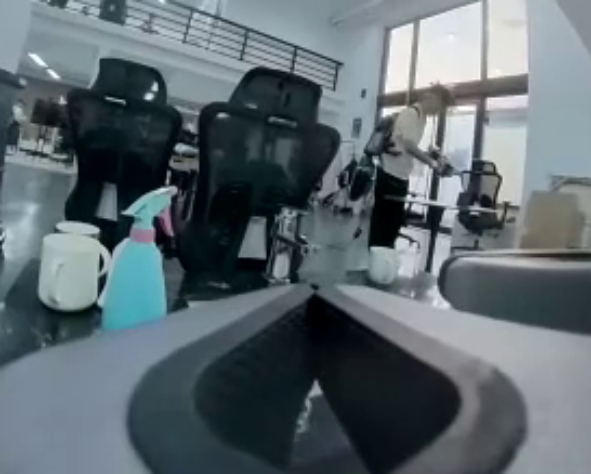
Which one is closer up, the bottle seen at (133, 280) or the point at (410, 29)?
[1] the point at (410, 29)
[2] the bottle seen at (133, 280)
2
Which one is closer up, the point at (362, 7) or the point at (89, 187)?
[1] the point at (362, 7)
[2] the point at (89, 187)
2
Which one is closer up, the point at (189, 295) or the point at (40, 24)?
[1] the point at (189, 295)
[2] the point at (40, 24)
1
